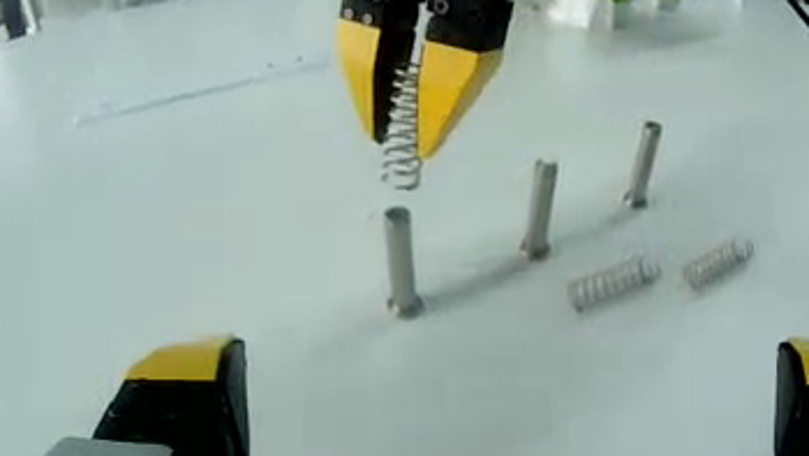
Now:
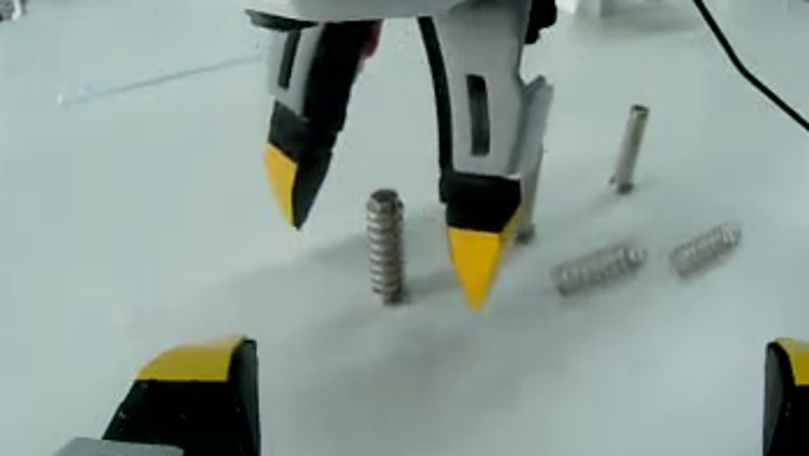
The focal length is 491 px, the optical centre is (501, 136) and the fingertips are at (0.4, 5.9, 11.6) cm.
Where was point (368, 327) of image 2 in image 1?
[379, 340]
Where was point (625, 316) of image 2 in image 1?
[638, 330]
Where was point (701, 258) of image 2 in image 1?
[714, 272]
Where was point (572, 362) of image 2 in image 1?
[584, 375]
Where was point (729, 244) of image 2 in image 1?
[741, 257]
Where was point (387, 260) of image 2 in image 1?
[398, 275]
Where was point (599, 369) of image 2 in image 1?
[612, 382]
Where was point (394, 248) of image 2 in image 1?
[406, 264]
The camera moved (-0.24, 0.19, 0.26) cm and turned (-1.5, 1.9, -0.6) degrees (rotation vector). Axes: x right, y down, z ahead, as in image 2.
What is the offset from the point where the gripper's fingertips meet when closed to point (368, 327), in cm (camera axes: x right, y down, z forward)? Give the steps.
In image 1: (379, 340)
Lens distortion: too large to triangulate
Depth by eye ≈ 19.9 cm
Right of the camera ≈ -5.8 cm
Down from the camera ≈ 8.4 cm
From the fingertips = (right, down, depth) − fingertips = (-5.8, 8.4, 19.9) − (0.4, 5.9, 11.6) = (-6.2, 2.5, 8.3) cm
Between the fingers? no
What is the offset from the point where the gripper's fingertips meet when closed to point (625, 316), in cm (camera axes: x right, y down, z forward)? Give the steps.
In image 1: (638, 330)
Lens distortion: too large to triangulate
Depth by eye ≈ 21.9 cm
Right of the camera ≈ 6.0 cm
Down from the camera ≈ 8.7 cm
From the fingertips = (right, down, depth) − fingertips = (6.0, 8.7, 21.9) − (0.4, 5.9, 11.6) = (5.6, 2.8, 10.3) cm
Between the fingers? no
